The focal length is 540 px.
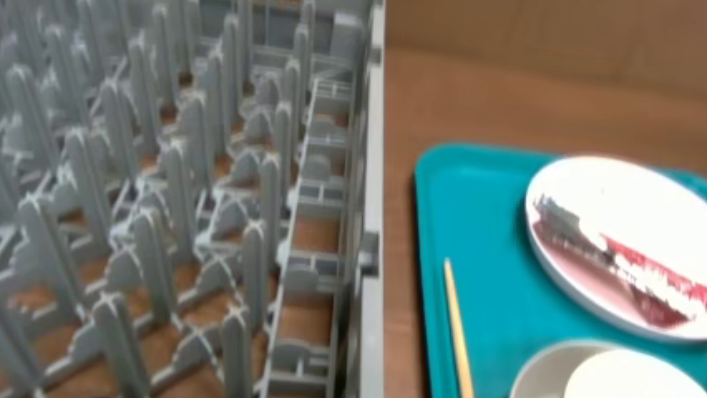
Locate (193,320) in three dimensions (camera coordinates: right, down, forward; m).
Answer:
(-0.096, 0.074, 0.326)

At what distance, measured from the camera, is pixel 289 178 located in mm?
385

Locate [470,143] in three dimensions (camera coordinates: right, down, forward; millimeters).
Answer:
(110, -51, 503)

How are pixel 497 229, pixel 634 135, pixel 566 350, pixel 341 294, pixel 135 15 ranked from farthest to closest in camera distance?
pixel 634 135 → pixel 135 15 → pixel 497 229 → pixel 341 294 → pixel 566 350

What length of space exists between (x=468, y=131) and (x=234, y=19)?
23.2 centimetres

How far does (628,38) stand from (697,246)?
284mm

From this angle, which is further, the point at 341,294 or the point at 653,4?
the point at 653,4

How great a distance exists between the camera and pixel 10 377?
0.854 ft

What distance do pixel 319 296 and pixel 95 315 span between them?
145 mm

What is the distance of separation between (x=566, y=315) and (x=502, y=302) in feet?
0.153

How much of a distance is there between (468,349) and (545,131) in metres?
0.286

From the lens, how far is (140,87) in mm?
399

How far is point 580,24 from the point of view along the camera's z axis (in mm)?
590

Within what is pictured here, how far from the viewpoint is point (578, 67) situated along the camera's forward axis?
2.051 feet

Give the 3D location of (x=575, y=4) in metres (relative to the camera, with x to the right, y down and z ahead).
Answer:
(0.237, -0.208, 0.576)

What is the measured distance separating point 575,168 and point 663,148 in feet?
0.543

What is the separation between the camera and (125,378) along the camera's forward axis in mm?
258

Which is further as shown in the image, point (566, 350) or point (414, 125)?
point (414, 125)

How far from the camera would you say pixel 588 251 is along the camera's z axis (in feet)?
1.198

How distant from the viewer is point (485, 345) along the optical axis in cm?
33.5

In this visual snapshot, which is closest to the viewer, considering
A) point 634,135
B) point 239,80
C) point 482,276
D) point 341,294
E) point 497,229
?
point 341,294

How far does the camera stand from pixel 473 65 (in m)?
0.616
